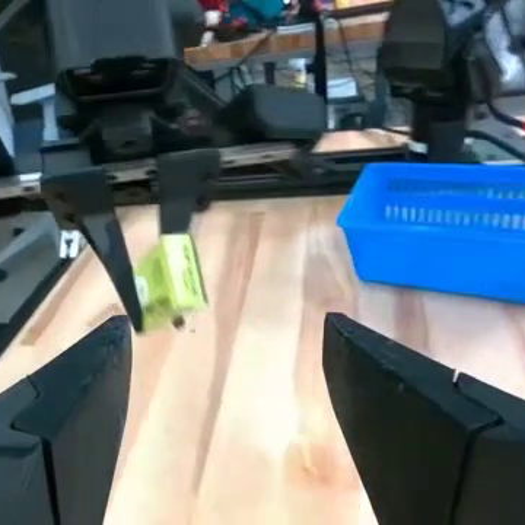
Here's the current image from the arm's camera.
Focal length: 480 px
What left-right shift would put the TCP in line with the blue bin at (463, 254), in cm? Reply in plain English.
Just about 17.0 centimeters to the right.
would 13 centimeters of forward travel leave the gripper short of the blue bin at (463, 254)
Write 1 for yes and 0 for no.
1
